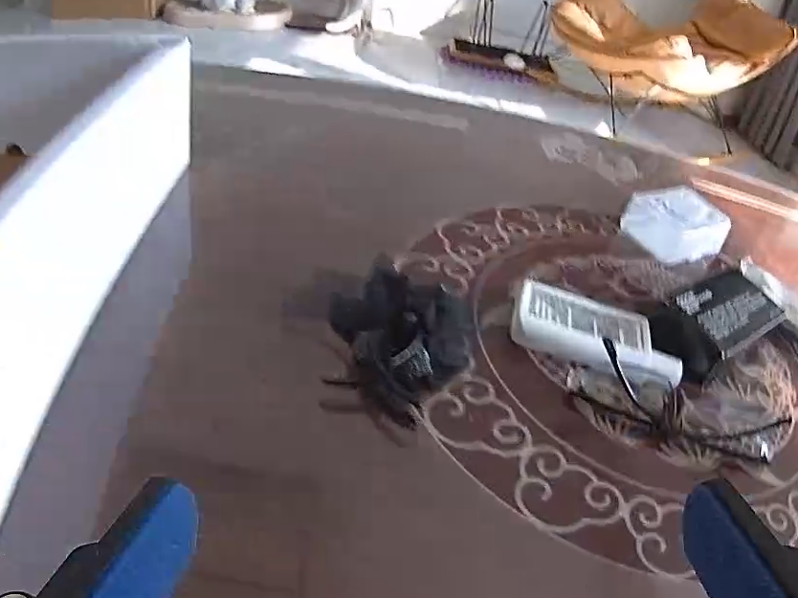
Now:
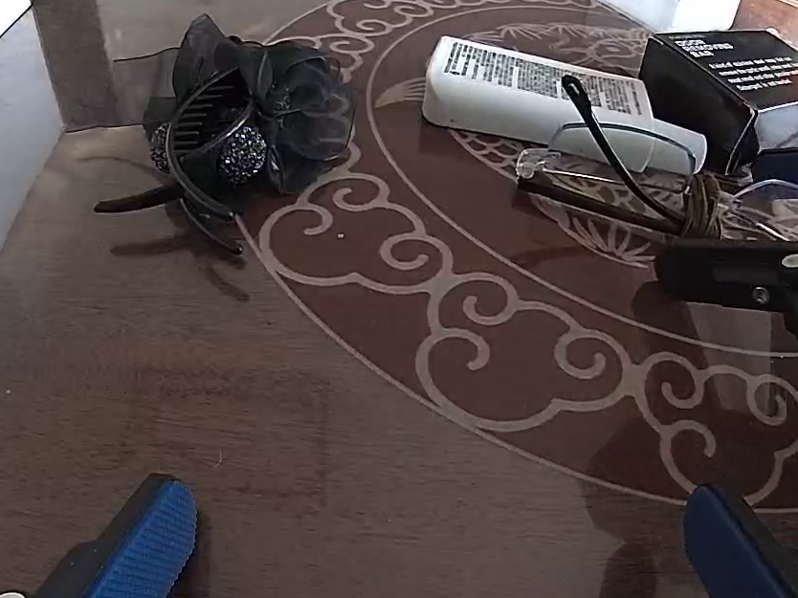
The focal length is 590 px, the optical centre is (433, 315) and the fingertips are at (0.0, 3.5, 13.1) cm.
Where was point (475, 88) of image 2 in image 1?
[547, 328]
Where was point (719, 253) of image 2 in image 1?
[681, 440]
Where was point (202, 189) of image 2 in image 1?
[402, 386]
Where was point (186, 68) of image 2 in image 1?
[378, 299]
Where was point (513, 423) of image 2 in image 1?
[563, 528]
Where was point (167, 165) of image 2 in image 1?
[377, 366]
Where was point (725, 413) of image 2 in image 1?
[673, 531]
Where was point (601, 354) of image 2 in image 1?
[608, 495]
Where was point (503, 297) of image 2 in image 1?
[558, 461]
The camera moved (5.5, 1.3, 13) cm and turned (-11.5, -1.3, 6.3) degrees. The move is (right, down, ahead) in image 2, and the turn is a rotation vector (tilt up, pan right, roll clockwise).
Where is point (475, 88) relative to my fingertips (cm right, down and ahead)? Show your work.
Match in image 1: (547, 328)
Lens distortion: too large to triangulate
Estimated depth ≈ 19.9 cm
Right of the camera ≈ 1.5 cm
Down from the camera ≈ -8.1 cm
From the fingertips = (right, down, depth) - fingertips = (1.5, -8.1, 19.9) - (0.0, 3.5, 13.1) = (1.5, -11.6, 6.8) cm
Would the fingertips close on that exact spot? no
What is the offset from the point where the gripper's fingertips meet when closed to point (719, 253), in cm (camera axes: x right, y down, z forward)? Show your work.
Match in image 1: (681, 440)
Lens distortion: too large to triangulate
Estimated depth ≈ 14.5 cm
Right of the camera ≈ 7.7 cm
Down from the camera ≈ -1.7 cm
From the fingertips = (right, down, depth) - fingertips = (7.7, -1.7, 14.5) - (0.0, 3.5, 13.1) = (7.7, -5.2, 1.4) cm
Would the fingertips close on that exact spot? no
